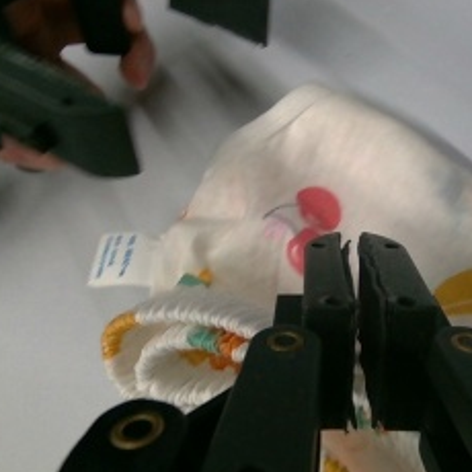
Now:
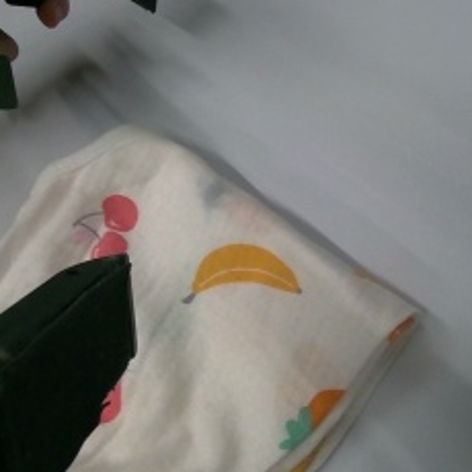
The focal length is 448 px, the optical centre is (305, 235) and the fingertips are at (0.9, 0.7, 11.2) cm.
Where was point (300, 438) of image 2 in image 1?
out of view
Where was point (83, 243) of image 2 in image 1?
[276, 238]
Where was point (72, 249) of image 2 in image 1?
[266, 245]
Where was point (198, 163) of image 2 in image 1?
[422, 145]
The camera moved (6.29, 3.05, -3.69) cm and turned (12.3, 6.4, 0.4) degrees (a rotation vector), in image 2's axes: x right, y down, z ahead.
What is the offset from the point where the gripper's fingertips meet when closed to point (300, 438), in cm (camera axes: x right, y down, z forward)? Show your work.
In image 1: out of view, so can't triangulate
Estimated depth ≈ 12.7 cm
Right of the camera = (x - centre x) · depth / focal length = (300 - 305) · 12.7 / 448 = -0.1 cm
Down from the camera = (y - centre y) · depth / focal length = (438 - 235) · 12.7 / 448 = 5.8 cm
From the fingertips = (right, down, depth) - fingertips = (-0.1, 5.8, 12.7) - (0.9, 0.7, 11.2) = (-1.0, 5.1, 1.5) cm
Is that point where the fingertips would close? no
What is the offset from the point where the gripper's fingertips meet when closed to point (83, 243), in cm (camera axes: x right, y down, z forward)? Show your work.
In image 1: (276, 238)
Lens distortion: small
Without the rotation = (276, 238) rotated by (-12.3, -6.4, -0.4) degrees = (224, 337)
Parallax in x = 224 - 83 = 141 px
Pixels from centre = 224 - 305 = -81 px
Depth = (focal length · move right - pixels from centre · move ahead) / parallax = (448 · 6.29 - (-81) · (-3.69)) / 141 = (2817.92 - 298.89) / 141 = 2519.03 / 141 = 17.9 cm
Right of the camera = (x - centre x) · depth / focal length = (83 - 305) · 17.9 / 448 = -8.9 cm
Down from the camera = (y - centre y) · depth / focal length = (243 - 235) · 17.9 / 448 = 0.3 cm
From the fingertips = (right, down, depth) - fingertips = (-8.9, 0.3, 17.9) - (0.9, 0.7, 11.2) = (-9.8, -0.4, 6.7) cm
Is that point where the fingertips would close? no
